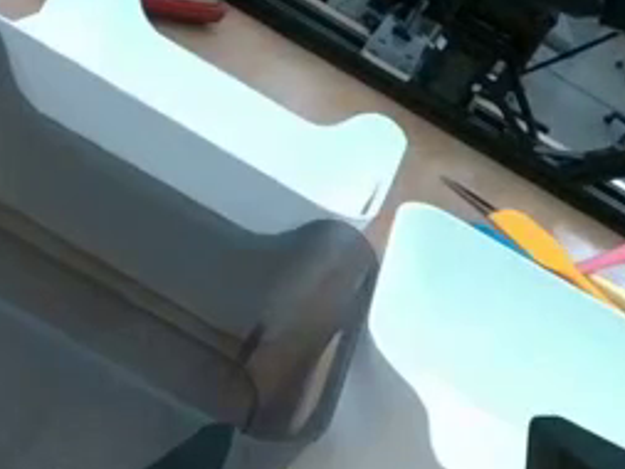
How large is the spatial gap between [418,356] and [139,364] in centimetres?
14.4

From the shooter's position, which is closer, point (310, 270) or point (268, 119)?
point (310, 270)

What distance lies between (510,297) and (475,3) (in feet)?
1.379

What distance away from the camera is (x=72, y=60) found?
30.8cm

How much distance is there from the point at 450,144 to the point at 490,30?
0.350 ft

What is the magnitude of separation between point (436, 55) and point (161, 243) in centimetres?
48.1

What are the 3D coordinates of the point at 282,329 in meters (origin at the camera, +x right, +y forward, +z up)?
(-0.012, 0.327, -0.039)

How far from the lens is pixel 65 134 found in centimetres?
32.0

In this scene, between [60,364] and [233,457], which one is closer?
[233,457]

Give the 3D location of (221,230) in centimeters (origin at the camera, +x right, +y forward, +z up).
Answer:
(-3.7, 32.1, 0.1)

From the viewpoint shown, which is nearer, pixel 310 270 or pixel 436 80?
pixel 310 270

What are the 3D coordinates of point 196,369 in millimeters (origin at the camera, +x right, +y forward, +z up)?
(-48, 325, -56)

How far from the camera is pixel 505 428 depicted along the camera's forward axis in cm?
39.7

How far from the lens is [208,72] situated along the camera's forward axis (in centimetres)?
43.0

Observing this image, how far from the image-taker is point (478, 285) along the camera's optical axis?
0.370 m

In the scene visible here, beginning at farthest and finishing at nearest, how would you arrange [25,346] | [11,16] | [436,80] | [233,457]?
1. [436,80]
2. [11,16]
3. [25,346]
4. [233,457]

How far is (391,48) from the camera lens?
79.0 centimetres

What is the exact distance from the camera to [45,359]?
195 millimetres

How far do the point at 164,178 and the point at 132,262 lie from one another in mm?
42

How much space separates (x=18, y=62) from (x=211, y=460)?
0.262 meters

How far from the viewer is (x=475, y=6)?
2.365ft

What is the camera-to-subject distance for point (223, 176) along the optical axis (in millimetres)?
313

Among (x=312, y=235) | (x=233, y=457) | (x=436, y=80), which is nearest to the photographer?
(x=233, y=457)
